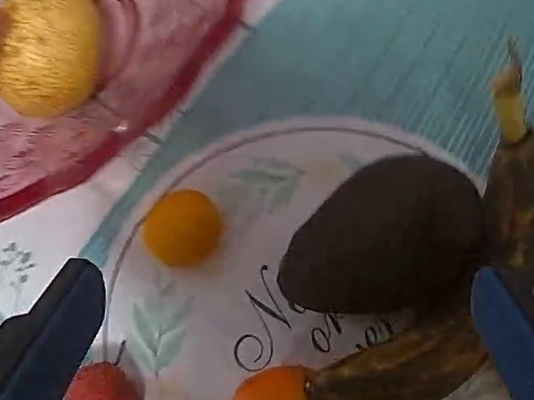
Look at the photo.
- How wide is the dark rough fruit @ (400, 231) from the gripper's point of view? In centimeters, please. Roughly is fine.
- about 7 centimeters
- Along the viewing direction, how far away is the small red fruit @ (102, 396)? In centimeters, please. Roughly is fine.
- about 17 centimeters
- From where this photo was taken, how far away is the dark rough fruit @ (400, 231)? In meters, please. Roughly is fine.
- about 0.17 meters
